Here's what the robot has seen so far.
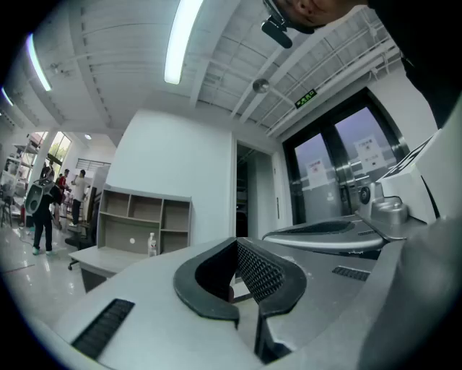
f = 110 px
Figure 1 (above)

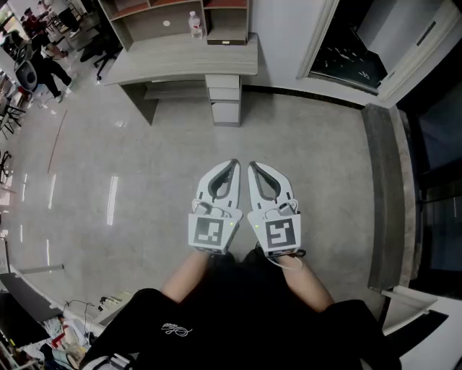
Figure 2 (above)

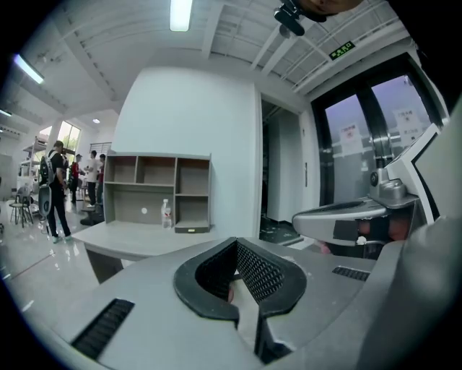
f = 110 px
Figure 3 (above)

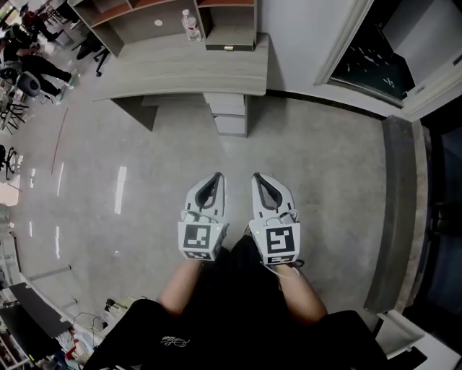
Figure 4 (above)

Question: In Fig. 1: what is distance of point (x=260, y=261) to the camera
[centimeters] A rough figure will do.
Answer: 7 cm

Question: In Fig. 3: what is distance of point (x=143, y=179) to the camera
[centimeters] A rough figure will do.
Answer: 72 cm

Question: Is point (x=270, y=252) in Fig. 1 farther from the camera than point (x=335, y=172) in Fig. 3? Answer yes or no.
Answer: No

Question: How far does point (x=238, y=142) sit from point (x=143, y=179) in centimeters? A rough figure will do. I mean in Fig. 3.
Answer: 88 cm

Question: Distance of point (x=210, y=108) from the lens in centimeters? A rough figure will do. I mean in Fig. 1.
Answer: 155 cm

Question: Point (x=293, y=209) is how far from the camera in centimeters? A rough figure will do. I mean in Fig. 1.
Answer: 169 cm

